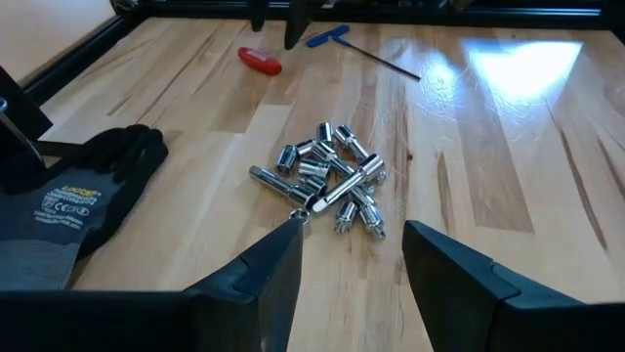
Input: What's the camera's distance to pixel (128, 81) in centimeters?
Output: 41.5 cm
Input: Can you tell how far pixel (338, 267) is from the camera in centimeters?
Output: 23.2 cm
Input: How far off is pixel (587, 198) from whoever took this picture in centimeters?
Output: 26.0 cm
